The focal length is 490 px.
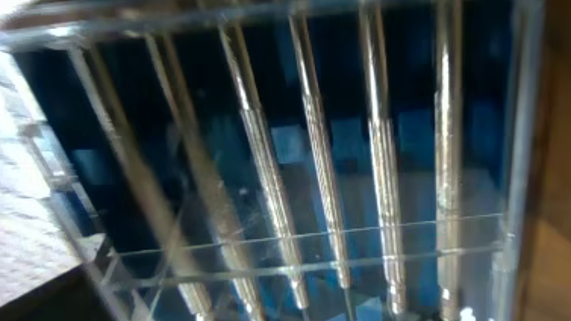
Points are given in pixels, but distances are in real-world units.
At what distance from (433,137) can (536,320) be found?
0.224 feet

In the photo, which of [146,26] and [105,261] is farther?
[105,261]

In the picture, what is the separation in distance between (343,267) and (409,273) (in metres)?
0.014

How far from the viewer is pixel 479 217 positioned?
92 mm

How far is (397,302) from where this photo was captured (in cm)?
10.5

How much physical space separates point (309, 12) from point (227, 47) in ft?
0.043

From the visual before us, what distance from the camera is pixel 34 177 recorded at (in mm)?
97

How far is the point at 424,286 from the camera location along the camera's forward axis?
0.336 feet

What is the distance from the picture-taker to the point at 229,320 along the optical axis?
109 millimetres

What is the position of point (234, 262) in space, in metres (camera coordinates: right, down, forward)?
(-0.009, 0.019, 0.098)

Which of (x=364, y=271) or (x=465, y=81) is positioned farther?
(x=364, y=271)

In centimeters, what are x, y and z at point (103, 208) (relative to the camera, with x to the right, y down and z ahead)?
(-3.1, 0.8, 9.0)

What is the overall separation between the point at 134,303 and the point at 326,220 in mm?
43

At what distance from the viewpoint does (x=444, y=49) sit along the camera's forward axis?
7.1 centimetres

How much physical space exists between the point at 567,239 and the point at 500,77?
0.047 meters

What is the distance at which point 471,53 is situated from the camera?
0.072 meters

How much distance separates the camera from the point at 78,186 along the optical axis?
0.289 ft

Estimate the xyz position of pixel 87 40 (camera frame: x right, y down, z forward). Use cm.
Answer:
(-2.8, -1.8, 7.4)

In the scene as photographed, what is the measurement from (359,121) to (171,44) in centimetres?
3.1

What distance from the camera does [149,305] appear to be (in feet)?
0.344
